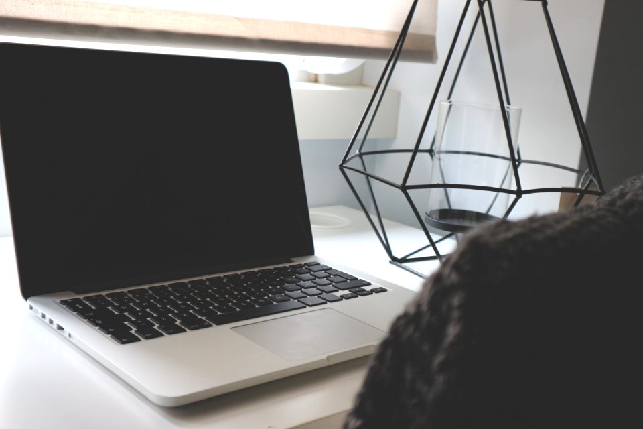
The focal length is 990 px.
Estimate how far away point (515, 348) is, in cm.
52.1
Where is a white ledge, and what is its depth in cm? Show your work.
Location: (340, 111)
Edge pixels: (295, 107), (396, 115)
Span in pixels = √((396 − 295)² + (115 − 107)²) = 101 px
Actual span ≈ 13.9 cm
Distance = focal length × actual span / span in pixels = 990 × 13.9 / 101 = 136.2 cm
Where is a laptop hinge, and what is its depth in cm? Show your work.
Location: (179, 276)
Edge pixels: (71, 290), (292, 260)
Span in pixels = √((292 − 71)² + (290 − 260)²) = 223 px
Actual span ≈ 21.1 cm
Distance = focal length × actual span / span in pixels = 990 × 21.1 / 223 = 93.7 cm
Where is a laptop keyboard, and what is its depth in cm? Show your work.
Location: (216, 299)
Edge pixels: (60, 302), (384, 289)
Span in pixels = √((384 − 60)² + (302 − 289)²) = 324 px
Actual span ≈ 28.7 cm
Distance = focal length × actual span / span in pixels = 990 × 28.7 / 324 = 87.7 cm
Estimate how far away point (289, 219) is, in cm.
105.1
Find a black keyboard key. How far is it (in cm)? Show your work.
Location: (255, 313)
Edge pixels: (205, 318), (302, 303)
Span in pixels = √((302 − 205)² + (318 − 303)²) = 98 px
Actual span ≈ 8.4 cm
Distance = focal length × actual span / span in pixels = 990 × 8.4 / 98 = 84.9 cm
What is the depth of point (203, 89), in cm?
100.0
